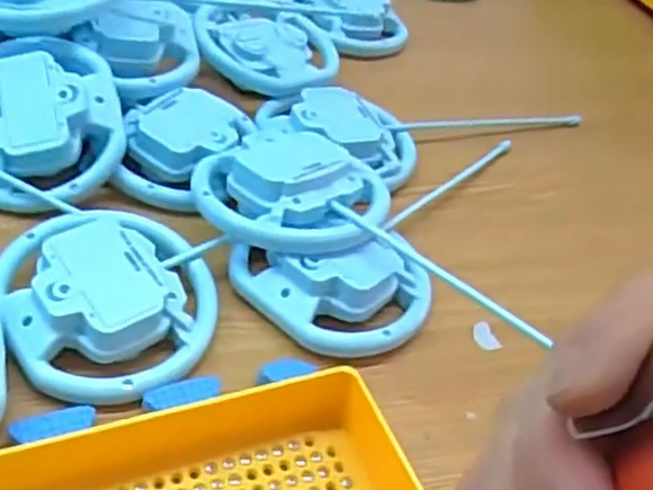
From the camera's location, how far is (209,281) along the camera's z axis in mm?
358

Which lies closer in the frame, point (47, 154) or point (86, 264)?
point (86, 264)

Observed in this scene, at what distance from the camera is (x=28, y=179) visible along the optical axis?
390mm

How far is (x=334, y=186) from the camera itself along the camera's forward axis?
1.278ft

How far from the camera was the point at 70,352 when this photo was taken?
0.32 m

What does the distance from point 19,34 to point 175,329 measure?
0.22 m

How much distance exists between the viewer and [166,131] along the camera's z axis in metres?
0.42

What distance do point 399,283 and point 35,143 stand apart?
20.6cm

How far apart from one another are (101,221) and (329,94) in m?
0.19

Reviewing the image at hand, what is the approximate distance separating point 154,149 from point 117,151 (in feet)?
0.08

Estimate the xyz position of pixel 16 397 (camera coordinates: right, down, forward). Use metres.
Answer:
(-0.135, 0.066, 0.311)

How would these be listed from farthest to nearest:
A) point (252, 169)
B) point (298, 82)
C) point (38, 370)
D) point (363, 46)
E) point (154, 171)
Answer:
point (363, 46)
point (298, 82)
point (154, 171)
point (252, 169)
point (38, 370)

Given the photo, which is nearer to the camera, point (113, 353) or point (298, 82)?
point (113, 353)

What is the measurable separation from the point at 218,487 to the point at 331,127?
25.0cm

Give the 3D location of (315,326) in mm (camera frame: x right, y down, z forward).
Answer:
(-5, 39, 356)

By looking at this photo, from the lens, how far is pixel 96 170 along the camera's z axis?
39.5 cm

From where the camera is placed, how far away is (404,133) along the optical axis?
50.8 cm

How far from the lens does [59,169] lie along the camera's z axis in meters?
0.39

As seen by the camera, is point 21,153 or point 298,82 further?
point 298,82

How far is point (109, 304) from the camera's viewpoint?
316 millimetres

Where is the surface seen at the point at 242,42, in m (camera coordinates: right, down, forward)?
(-0.059, -0.143, 0.517)

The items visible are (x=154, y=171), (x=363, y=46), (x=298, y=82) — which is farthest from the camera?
(x=363, y=46)

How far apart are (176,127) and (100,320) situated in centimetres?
15.3
